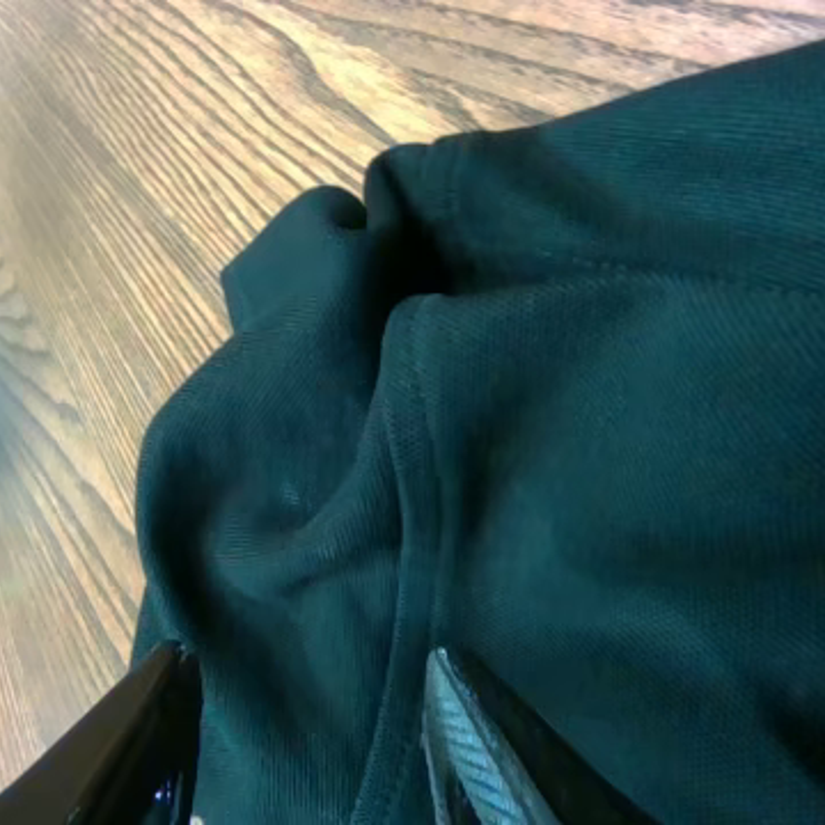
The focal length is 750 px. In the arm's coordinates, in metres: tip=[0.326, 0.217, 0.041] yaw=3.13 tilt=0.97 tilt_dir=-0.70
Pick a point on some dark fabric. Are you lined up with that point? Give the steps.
Dark fabric: at (603, 434)
Where the gripper would land if lowered vertically: (513, 639)
Error right in the image ≈ 0.019 m
Error up in the image ≈ 0.033 m
Image right, in the arm's axes = (cos(yaw), sin(yaw)) = (cos(3.13), sin(3.13)) = (-1.000, 0.012)
Image up, in the arm's axes = (-sin(yaw), cos(yaw)) = (-0.012, -1.000)
Move = error right × image right + error up × image up = 0.019 × (-1.000, 0.012) + 0.033 × (-0.012, -1.000) = (-0.019, -0.033) m
Target = tip + move = (0.326, 0.217) + (-0.019, -0.033) = (0.307, 0.184) m
Distance to move = √((-0.019)² + (-0.033)²) = 0.038 m
Lined up (within 0.02 m)? 0.038 ≥ 0.02, so no
